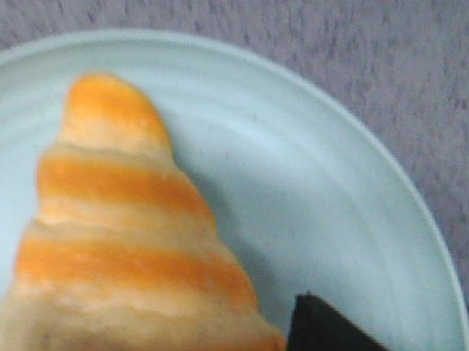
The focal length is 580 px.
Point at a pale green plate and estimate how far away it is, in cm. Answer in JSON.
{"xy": [334, 186], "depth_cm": 19.6}
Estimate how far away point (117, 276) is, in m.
0.15
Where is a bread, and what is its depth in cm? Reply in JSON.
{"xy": [127, 305], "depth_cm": 14.4}
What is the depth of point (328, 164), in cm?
19.5
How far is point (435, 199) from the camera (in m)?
0.22
